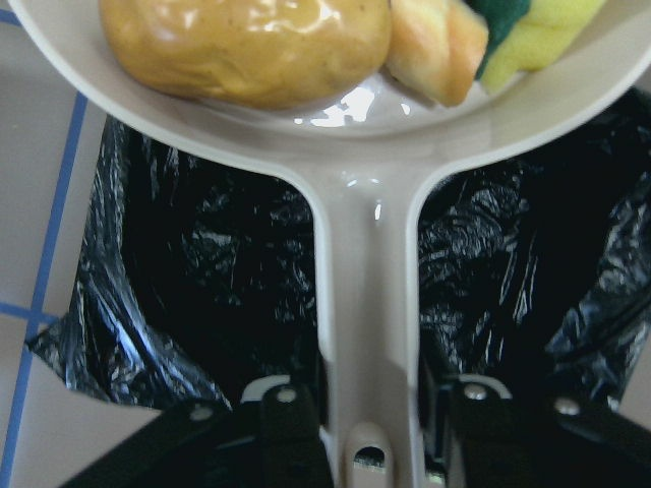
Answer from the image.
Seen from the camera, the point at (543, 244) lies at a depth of 34.8 centimetres.
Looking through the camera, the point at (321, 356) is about 13.8 centimetres away.
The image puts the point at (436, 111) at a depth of 18.5 centimetres.
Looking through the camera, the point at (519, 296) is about 36.1 centimetres away.
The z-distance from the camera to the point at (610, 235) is 29.5 centimetres.
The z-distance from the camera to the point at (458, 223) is 38.0 centimetres.
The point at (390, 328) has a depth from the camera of 14.0 centimetres.
